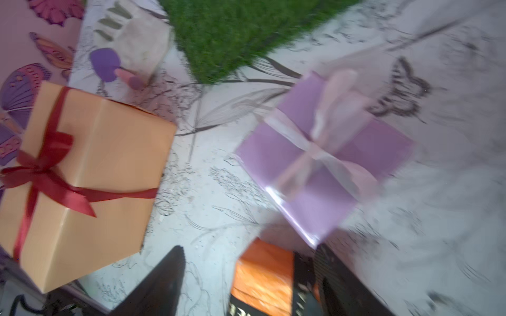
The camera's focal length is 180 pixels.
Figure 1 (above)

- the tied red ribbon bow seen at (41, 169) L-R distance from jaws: left 0.27 m
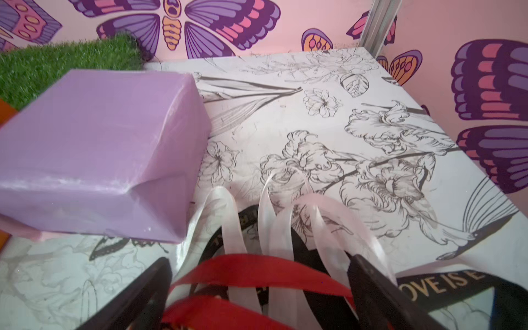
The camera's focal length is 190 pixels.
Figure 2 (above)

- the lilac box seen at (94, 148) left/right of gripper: left
